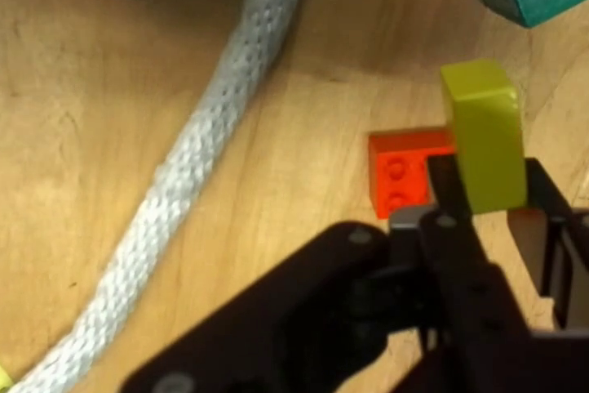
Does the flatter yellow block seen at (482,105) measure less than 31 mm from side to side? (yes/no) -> Yes
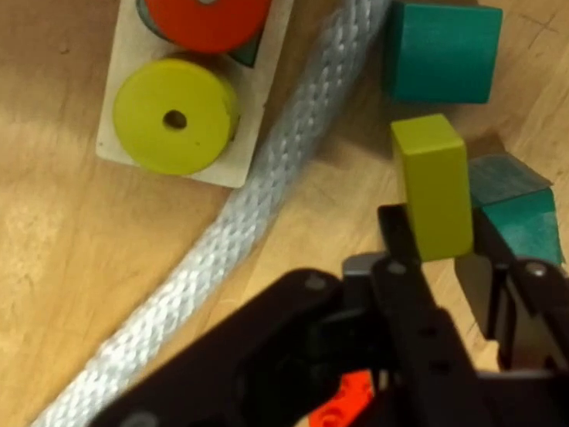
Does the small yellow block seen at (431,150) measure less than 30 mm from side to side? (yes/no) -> Yes
